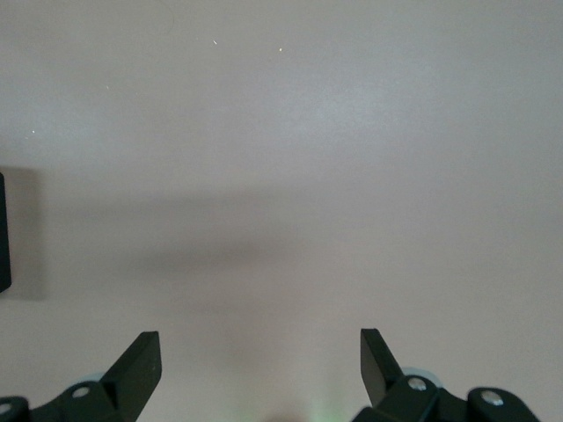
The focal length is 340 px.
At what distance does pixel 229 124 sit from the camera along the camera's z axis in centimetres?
58.5

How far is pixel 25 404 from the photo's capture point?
10.1cm

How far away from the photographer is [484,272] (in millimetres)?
626

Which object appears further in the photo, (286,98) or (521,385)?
(521,385)

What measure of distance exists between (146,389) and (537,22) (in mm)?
725

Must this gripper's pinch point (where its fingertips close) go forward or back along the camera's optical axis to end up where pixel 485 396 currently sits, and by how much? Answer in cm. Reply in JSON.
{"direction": "back", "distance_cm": 6.8}

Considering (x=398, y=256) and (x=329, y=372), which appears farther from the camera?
(x=329, y=372)

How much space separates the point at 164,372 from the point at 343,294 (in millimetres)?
390

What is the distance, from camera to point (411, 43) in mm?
555

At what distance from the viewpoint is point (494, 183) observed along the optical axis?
0.595 meters

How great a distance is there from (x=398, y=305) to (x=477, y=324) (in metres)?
0.159

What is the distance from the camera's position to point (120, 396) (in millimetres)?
116

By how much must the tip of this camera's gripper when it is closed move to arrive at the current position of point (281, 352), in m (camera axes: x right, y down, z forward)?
(0.006, 0.216, 0.502)

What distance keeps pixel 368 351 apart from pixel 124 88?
597 millimetres

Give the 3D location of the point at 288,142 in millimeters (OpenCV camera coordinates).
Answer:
(9, -120, 589)

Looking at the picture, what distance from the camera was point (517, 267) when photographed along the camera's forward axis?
0.623 meters

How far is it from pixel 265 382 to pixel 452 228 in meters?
0.469

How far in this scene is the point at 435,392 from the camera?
0.098 metres

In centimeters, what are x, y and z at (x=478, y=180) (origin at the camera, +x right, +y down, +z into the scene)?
(34.2, -5.6, 59.5)

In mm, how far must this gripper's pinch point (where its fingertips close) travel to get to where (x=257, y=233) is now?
459

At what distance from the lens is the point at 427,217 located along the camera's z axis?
0.609m

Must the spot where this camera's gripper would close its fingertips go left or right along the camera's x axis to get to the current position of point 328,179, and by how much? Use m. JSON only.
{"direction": "right", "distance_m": 0.090}

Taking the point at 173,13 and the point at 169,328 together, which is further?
the point at 169,328

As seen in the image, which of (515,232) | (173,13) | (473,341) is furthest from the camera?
(473,341)

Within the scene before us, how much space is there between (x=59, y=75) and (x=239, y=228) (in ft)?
1.324

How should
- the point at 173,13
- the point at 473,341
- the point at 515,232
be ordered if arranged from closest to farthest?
the point at 173,13, the point at 515,232, the point at 473,341

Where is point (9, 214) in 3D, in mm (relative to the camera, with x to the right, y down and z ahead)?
(-506, 3, 621)
